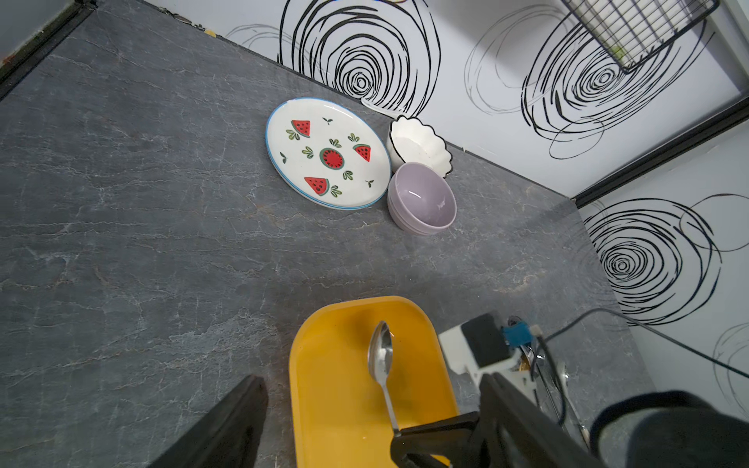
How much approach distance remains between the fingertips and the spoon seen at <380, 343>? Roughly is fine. ~0.12 m
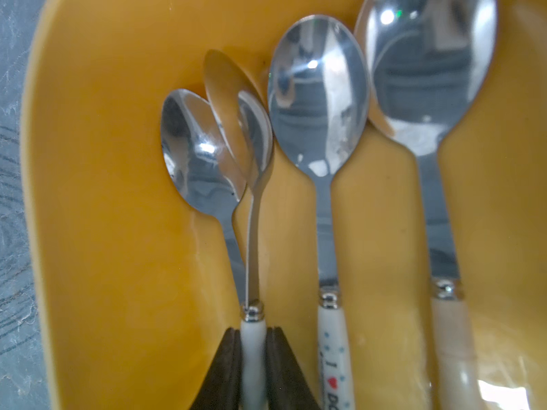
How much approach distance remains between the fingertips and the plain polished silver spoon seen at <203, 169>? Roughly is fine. ~0.03 m
